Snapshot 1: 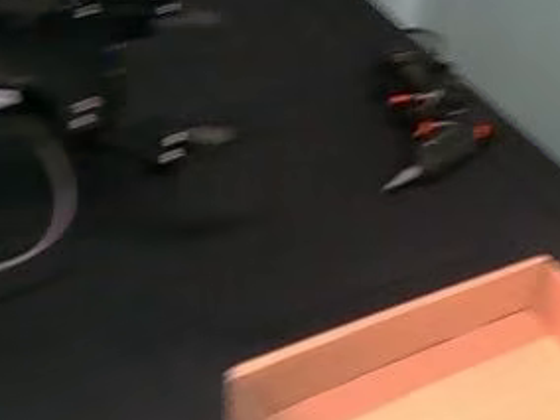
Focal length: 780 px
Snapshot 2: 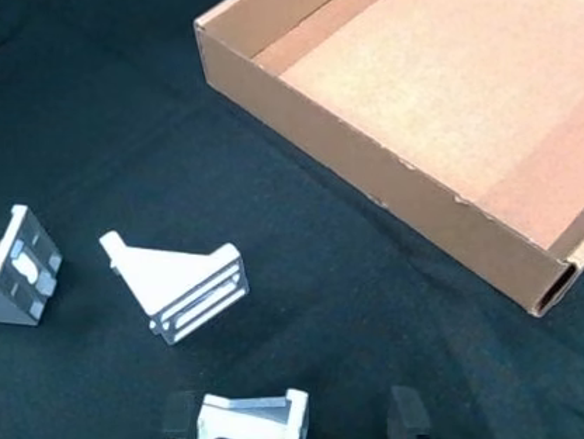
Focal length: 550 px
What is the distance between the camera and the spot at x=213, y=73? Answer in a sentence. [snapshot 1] From where the picture was taken, the spot at x=213, y=73 is about 62.9 centimeters away.
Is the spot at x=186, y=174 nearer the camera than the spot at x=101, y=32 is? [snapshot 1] nope
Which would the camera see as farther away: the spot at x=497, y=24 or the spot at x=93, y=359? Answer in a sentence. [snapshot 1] Comparing the spot at x=497, y=24 with the spot at x=93, y=359, the object at greater depth is the spot at x=497, y=24.
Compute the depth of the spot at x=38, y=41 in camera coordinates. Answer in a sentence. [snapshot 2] From the lens, the spot at x=38, y=41 is about 32.2 centimeters away.
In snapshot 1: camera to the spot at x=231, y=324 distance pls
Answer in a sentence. From the lens, the spot at x=231, y=324 is about 42.8 centimeters away.
